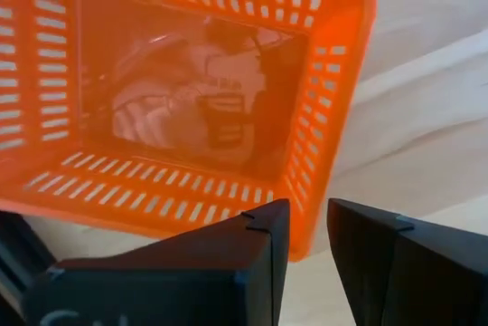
Prompt: If we only count the gripper's forward direction, how far is the orange basket at pixel (168, 100) from the fingertips in centimetres? Answer in JSON.
Response: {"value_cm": 6.9}

Prompt: Does the hand's line of travel pass the orange basket at pixel (168, 100) at a distance of 5 cm or less? Answer in JSON.
Response: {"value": false}

